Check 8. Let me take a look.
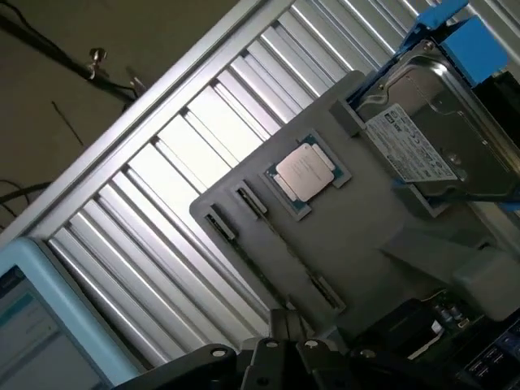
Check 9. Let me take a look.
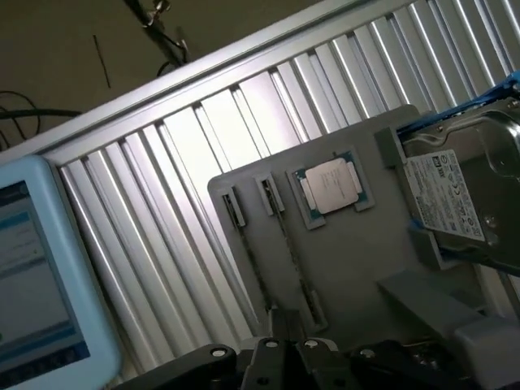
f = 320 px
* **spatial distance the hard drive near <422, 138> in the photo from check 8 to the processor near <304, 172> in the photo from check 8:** 10.5cm
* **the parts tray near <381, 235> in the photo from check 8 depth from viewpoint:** 29.8cm
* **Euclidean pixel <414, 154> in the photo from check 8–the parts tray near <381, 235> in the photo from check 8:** 10.0cm
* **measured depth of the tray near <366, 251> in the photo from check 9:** 29.7cm
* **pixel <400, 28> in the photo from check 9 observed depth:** 30.0cm
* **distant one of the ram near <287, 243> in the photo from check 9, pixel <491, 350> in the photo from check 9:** the ram near <287, 243> in the photo from check 9
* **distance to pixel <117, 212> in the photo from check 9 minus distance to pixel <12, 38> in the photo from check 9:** -91.5cm
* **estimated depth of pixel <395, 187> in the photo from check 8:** 28.8cm
